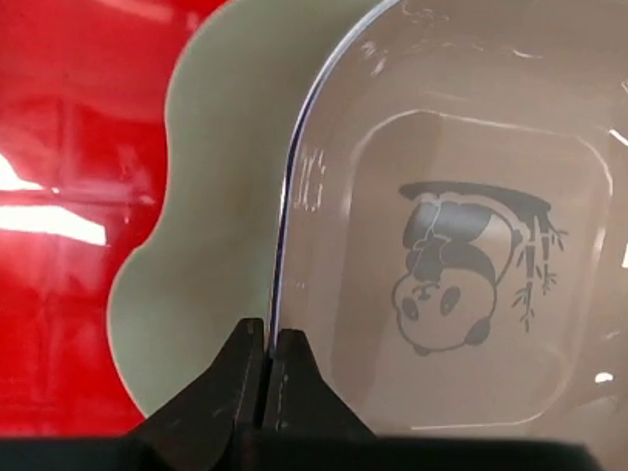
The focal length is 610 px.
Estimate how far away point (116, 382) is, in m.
0.229
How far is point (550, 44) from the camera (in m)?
0.164
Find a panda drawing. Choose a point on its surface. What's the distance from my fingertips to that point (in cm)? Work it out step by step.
Where the fingertips would meet: pixel (273, 337), depth: about 14.9 cm
Panda drawing: pixel (471, 232), depth: about 18.3 cm
Ahead = object depth - fingertip depth = 18.3 - 14.9 = 3.4 cm
Right of the fingertips: about 5.9 cm
Down from the fingertips: about -2.8 cm
Distance = sqrt(ahead^2 + right^2 + down^2) = sqrt(3.4^2 + 5.9^2 + (-2.8)^2) = 7.4 cm
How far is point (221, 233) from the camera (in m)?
0.168
